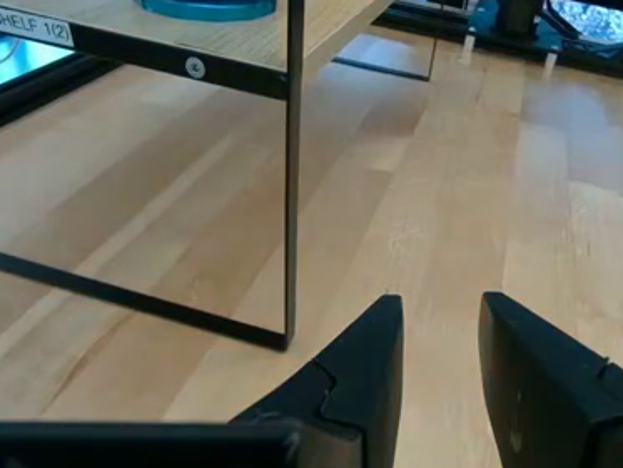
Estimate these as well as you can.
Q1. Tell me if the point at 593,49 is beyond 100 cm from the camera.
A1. no

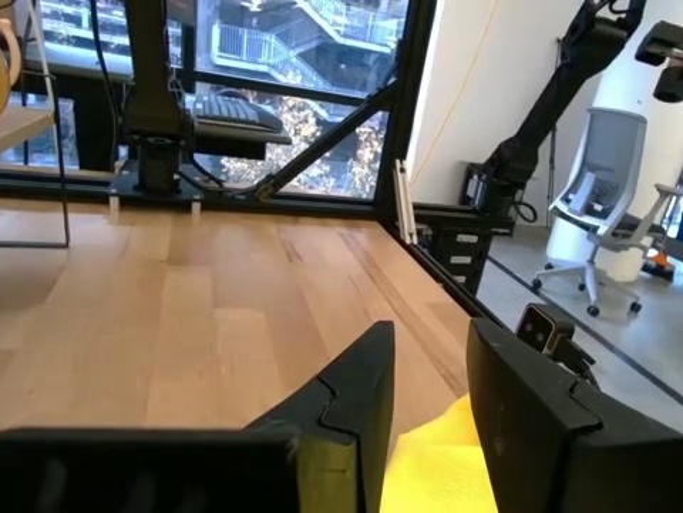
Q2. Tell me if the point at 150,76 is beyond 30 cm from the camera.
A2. yes

